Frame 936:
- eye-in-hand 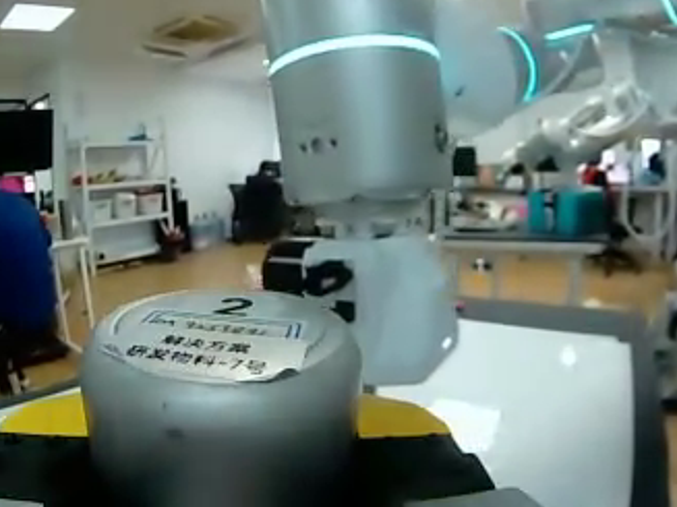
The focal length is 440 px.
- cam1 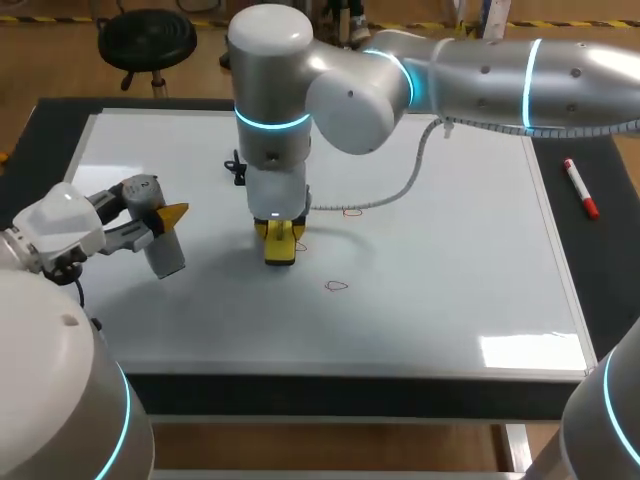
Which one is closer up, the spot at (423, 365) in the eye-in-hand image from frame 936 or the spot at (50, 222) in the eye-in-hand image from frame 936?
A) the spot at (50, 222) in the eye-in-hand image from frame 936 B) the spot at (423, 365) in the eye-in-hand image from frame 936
B) the spot at (423, 365) in the eye-in-hand image from frame 936
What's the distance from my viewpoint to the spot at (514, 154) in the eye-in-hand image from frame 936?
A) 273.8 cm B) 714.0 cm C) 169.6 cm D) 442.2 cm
C) 169.6 cm
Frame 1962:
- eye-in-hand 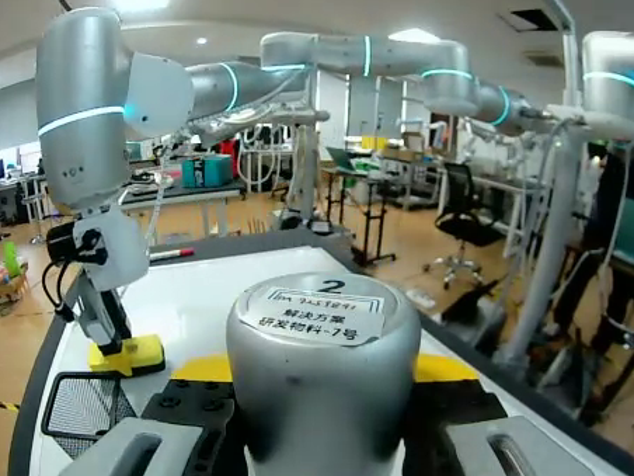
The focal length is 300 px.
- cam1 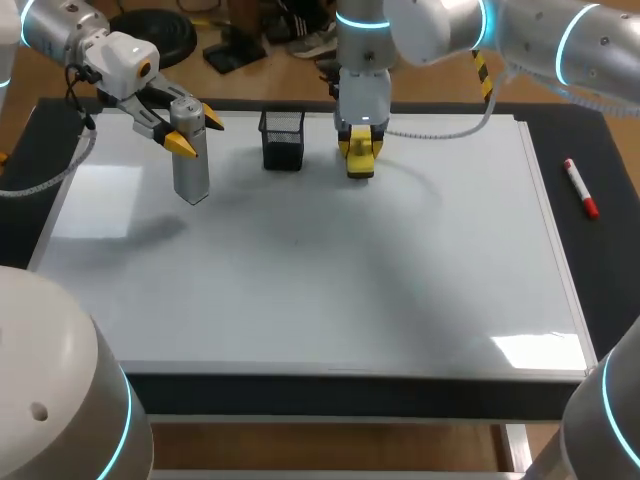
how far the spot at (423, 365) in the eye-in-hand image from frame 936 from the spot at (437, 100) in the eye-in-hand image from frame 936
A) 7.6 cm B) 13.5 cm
B) 13.5 cm
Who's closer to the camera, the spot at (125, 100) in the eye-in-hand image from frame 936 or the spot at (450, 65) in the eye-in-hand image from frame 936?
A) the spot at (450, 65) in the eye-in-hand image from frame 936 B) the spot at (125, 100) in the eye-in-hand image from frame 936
A) the spot at (450, 65) in the eye-in-hand image from frame 936
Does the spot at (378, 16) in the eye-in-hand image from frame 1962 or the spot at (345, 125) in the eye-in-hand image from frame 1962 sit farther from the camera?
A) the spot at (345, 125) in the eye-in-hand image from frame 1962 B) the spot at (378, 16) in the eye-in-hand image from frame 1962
A) the spot at (345, 125) in the eye-in-hand image from frame 1962
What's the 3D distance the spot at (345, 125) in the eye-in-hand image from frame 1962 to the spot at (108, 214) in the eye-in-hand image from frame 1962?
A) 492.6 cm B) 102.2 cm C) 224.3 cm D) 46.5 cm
A) 492.6 cm
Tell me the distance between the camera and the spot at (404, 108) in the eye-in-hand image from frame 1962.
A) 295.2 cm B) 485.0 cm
B) 485.0 cm
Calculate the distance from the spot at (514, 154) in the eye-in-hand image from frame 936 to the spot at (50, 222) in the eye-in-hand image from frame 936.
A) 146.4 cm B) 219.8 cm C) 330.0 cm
B) 219.8 cm
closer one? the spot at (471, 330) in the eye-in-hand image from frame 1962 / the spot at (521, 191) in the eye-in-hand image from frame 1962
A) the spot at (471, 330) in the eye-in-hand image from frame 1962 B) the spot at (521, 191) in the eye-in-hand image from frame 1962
A) the spot at (471, 330) in the eye-in-hand image from frame 1962
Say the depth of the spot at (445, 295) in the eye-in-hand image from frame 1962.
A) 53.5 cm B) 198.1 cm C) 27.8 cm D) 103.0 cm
B) 198.1 cm
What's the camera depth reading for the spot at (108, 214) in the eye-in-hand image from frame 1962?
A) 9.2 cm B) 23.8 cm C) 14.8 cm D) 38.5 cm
B) 23.8 cm
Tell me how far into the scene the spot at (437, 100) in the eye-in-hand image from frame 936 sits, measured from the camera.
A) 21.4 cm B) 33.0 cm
A) 21.4 cm
